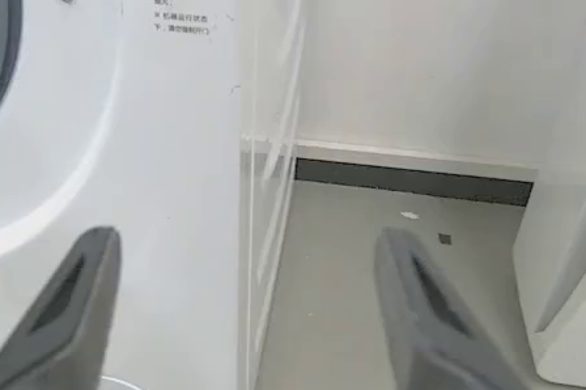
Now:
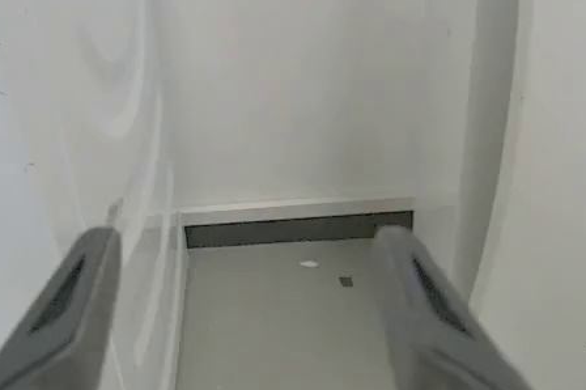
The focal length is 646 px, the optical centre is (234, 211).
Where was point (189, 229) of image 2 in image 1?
[299, 161]
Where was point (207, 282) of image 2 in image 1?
[307, 215]
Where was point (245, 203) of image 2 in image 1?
[359, 145]
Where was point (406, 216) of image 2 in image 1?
[524, 187]
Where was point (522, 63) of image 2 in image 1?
out of view
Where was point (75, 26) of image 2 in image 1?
out of view
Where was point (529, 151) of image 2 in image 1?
out of view
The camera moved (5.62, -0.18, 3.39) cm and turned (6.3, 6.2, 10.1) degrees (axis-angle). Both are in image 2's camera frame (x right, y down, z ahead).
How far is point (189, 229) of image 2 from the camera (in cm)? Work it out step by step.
Match in image 1: (299, 161)
Lens distortion: small
With the camera's turn undone = (299, 161) rotated by (-6.3, -6.2, -10.1) degrees = (226, 227)
Shift in x = 226 − 189 = 37 px
Pixels from centre = 226 − 234 = -8 px
Depth = (focal length × move right − pixels from centre × move ahead) / shift = (646 × 5.62 − (-8) × 3.39) / 37 = (3630.52 − (-27.12)) / 37 = 3657.64 / 37 = 98.9 cm
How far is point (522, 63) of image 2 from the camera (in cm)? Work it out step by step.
Match in image 1: out of view, so can't triangulate
Depth by eye ≈ 45.2 cm
